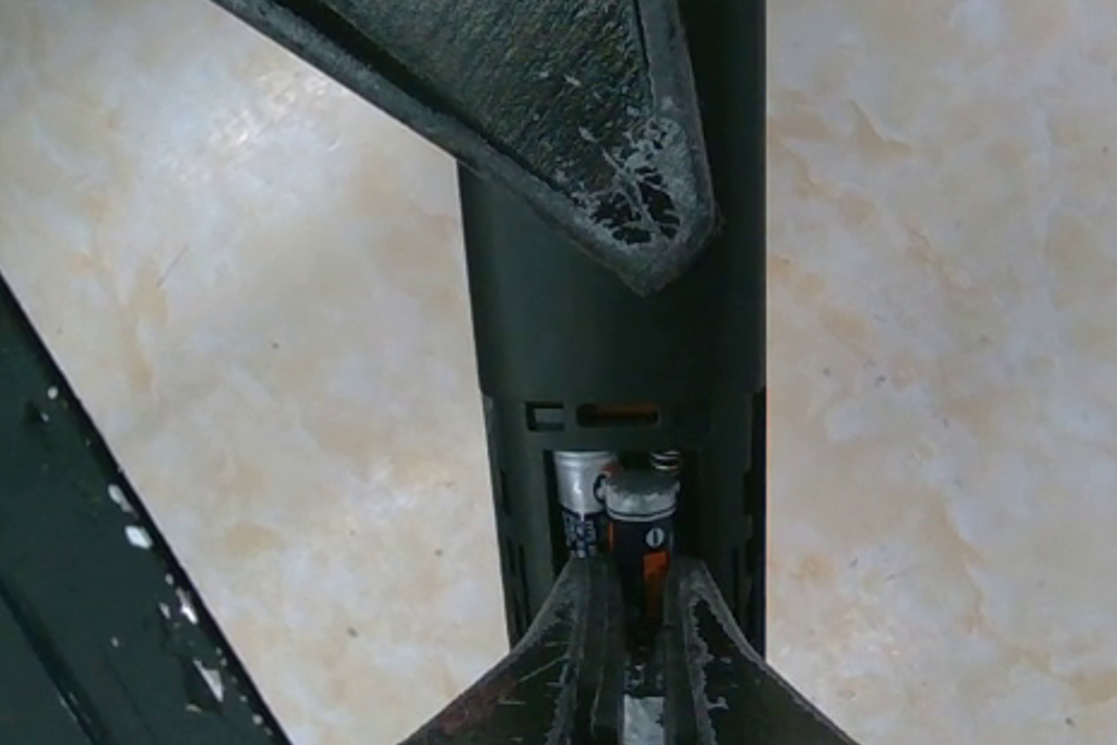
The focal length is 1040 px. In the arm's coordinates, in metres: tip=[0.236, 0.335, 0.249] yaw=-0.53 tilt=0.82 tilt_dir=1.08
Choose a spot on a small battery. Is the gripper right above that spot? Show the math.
Small battery: at (637, 489)
Spot straight below the gripper: (680, 461)
Gap right in the picture ≈ 0.000 m
Gap up in the picture ≈ 0.014 m (measured in the arm's xy plane; from this camera angle, the point appears below the landing spot)
Picture right, in the arm's axes = (cos(yaw), sin(yaw)) = (cos(-0.53), sin(-0.53)) = (0.863, -0.506)
Picture up, in the arm's axes = (-sin(yaw), cos(yaw)) = (0.506, 0.863)
Move = gap right · picture right + gap up · picture up = 0.000 · (0.863, -0.506) + 0.014 · (0.506, 0.863) = (0.007, 0.012) m
Goal = tip + move = (0.236, 0.335) + (0.007, 0.012) = (0.243, 0.347) m
Length of the move = √(0.007² + 0.012²) = 0.014 m
Lined up (within 0.02 m)? 0.014 < 0.02, so yes
